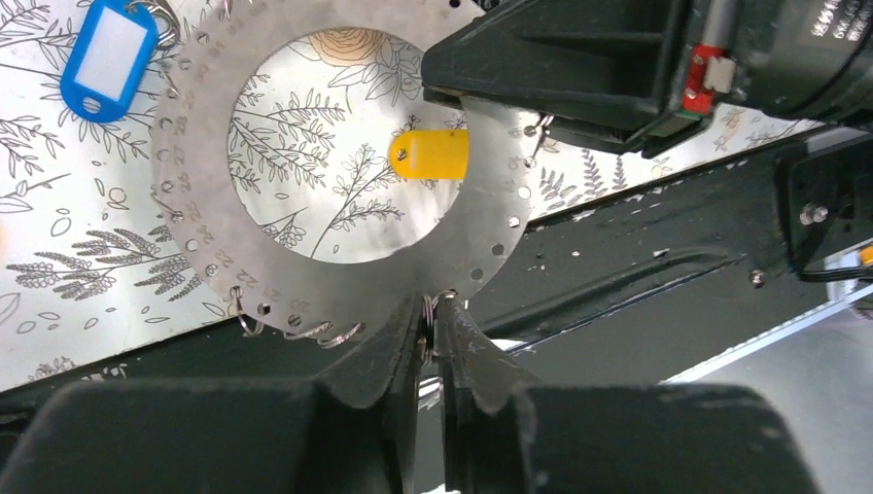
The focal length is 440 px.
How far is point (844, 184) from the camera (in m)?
0.290
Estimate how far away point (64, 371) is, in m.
0.180
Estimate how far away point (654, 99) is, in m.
0.135
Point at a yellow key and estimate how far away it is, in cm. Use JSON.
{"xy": [428, 153], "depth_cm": 20.4}
